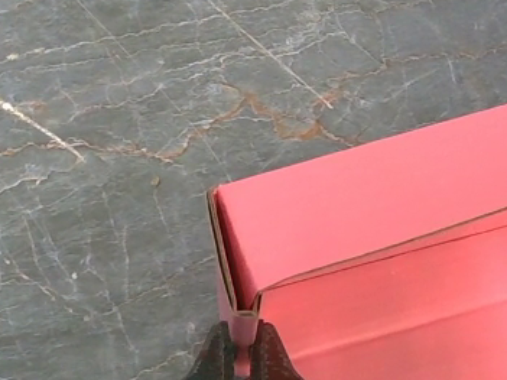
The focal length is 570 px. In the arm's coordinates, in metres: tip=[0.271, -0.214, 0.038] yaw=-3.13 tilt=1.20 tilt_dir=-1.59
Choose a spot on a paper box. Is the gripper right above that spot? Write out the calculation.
Paper box: pixel (416, 263)
Where the gripper would land: (245, 342)
Gap right in the image ≈ 0.056 m
Gap up in the image ≈ 0.030 m
Image right, in the arm's axes = (cos(yaw), sin(yaw)) = (cos(-3.13), sin(-3.13)) = (-1.000, -0.012)
Image up, in the arm's axes = (-sin(yaw), cos(yaw)) = (0.012, -1.000)
Move = gap right × image right + gap up × image up = 0.056 × (-1.000, -0.012) + 0.030 × (0.012, -1.000) = (-0.056, -0.031) m
Goal = tip + move = (0.271, -0.214) + (-0.056, -0.031) = (0.215, -0.245) m
Distance to move = √((-0.056)² + (-0.031)²) = 0.064 m
Lined up (within 0.02 m)? 0.064 ≥ 0.02, so no
